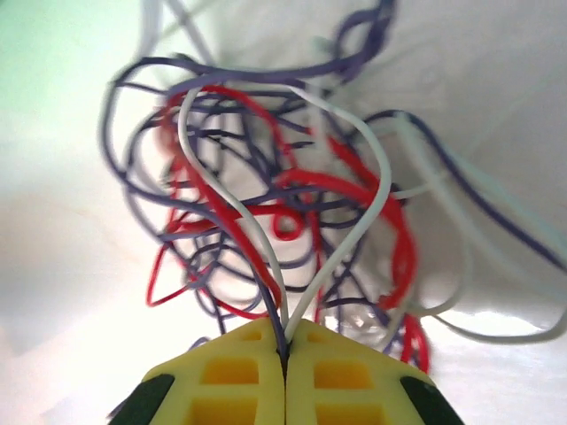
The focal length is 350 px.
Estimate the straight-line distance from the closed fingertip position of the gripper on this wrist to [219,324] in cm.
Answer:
6.3

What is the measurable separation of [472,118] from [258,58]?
0.064 metres

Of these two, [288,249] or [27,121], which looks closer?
[288,249]

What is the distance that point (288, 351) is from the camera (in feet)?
0.239

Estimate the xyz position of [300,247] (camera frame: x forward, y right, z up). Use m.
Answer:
(0.121, 0.007, -0.012)

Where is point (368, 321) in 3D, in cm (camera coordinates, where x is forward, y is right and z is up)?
(11.5, 2.9, -3.6)

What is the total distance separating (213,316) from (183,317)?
0.020 metres

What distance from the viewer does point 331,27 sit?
0.311 feet

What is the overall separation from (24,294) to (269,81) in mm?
246

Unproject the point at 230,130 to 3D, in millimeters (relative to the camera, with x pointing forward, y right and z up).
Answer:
(120, -18, 28)

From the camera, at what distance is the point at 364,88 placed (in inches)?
3.75

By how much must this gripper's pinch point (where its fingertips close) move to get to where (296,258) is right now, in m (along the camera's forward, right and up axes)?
(0.029, 0.004, 0.017)

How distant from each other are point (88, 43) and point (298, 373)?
152 mm

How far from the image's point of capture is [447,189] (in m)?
0.092

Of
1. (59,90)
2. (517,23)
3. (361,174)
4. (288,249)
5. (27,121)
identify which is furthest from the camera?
(27,121)

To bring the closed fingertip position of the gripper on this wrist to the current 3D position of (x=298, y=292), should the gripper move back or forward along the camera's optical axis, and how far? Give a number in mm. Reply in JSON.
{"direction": "forward", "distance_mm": 30}

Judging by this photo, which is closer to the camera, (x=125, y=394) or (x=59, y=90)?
(x=59, y=90)

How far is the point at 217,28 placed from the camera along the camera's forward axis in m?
0.112

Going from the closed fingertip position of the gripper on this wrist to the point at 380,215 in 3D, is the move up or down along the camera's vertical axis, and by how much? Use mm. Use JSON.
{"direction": "up", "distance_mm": 33}

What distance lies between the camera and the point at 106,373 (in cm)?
21.5

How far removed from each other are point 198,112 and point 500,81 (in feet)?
0.295

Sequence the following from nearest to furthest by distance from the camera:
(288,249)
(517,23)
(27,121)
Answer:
(517,23) → (288,249) → (27,121)

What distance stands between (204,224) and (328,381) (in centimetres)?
7.6

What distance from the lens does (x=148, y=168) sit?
0.479 ft

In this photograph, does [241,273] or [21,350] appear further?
[21,350]

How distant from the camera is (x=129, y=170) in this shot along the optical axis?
0.491 ft

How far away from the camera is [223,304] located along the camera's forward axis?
0.471 ft
